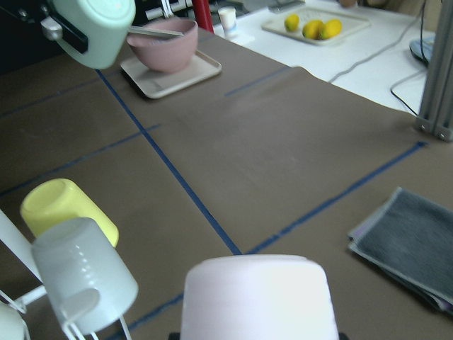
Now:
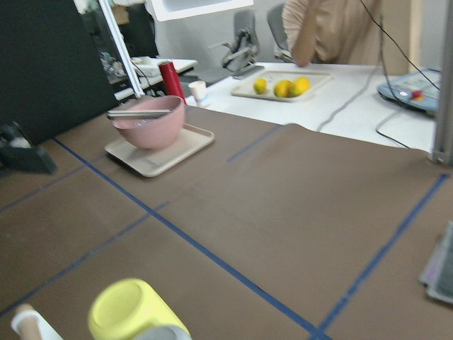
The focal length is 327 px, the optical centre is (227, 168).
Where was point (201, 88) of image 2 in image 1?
[231, 17]
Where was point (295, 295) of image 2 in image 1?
[236, 224]
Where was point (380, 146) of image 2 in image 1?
[374, 105]
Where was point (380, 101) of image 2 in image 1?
[408, 58]
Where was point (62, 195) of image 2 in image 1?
[73, 102]
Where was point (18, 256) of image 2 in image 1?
[25, 149]
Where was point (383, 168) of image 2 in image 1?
[367, 127]
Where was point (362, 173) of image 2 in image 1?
[344, 128]
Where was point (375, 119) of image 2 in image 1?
[394, 77]
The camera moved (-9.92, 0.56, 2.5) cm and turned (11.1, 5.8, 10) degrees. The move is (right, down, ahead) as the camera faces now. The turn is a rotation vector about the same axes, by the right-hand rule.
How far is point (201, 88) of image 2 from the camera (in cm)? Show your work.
Match in image 1: (231, 17)
Lens distortion: small
Without the rotation = (231, 17) rotated by (-11.1, -5.8, -10) degrees = (179, 92)
Disparity in x = 179 - 201 = -22 px
Pixels from centre = 179 - 227 = -48 px
Depth = (focal length * move right - pixels from centre * move ahead) / disparity = (327 * (-9.92) - (-48) * 2.5) / (-22) = (-3243.84 - (-120)) / (-22) = -3123.84 / (-22) = 142.0 cm
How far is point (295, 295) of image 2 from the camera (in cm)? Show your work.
Match in image 1: (236, 224)
Lens distortion: small
Without the rotation = (236, 224) rotated by (-11.1, -5.8, -10) degrees = (218, 292)
Disparity in x = 218 - 295 = -77 px
Pixels from centre = 218 - 227 = -9 px
Depth = (focal length * move right - pixels from centre * move ahead) / disparity = (327 * (-9.92) - (-9) * 2.5) / (-77) = (-3243.84 - (-22.5)) / (-77) = -3221.34 / (-77) = 41.8 cm
